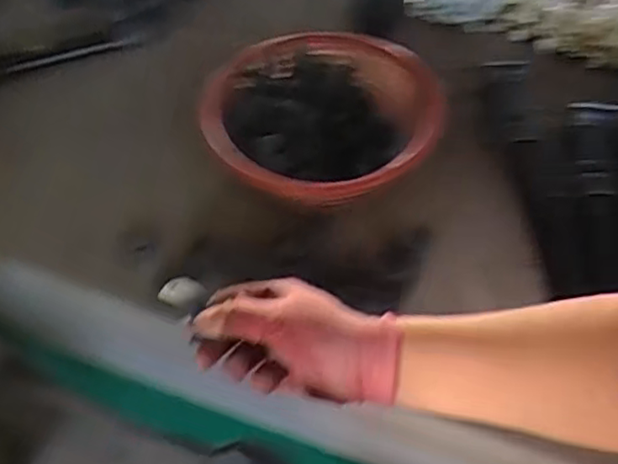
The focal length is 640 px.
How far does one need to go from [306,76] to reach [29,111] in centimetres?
42.9

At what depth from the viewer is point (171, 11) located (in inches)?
39.77

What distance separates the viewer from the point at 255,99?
854 mm

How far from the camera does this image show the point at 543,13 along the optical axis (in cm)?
100.9

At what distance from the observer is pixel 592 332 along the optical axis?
1.316 ft

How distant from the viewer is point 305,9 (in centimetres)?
122.1

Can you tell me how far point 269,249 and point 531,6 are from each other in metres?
0.615

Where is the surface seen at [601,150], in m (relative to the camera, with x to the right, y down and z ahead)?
(0.382, -0.107, 0.824)

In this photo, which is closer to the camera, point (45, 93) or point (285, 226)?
point (285, 226)

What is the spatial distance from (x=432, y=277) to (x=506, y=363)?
1.149 ft

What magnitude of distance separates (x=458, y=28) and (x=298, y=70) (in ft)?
1.166

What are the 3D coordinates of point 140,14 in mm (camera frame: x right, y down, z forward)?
(-278, -359, 1046)

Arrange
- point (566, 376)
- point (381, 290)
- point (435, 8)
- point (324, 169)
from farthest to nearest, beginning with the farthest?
point (435, 8)
point (324, 169)
point (381, 290)
point (566, 376)

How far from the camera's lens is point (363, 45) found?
0.889 meters

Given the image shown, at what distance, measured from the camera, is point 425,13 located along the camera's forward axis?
1.102m

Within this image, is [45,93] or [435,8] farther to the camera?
[435,8]

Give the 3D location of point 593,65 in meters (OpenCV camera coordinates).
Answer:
(0.442, -0.259, 0.976)

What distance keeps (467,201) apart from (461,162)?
0.060m

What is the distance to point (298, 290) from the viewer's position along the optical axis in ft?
1.519

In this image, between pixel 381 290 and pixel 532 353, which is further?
pixel 381 290

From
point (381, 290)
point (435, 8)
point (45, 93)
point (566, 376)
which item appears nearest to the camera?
point (566, 376)

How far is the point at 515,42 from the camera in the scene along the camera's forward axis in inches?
42.27

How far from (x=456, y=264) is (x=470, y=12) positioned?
1.685 feet
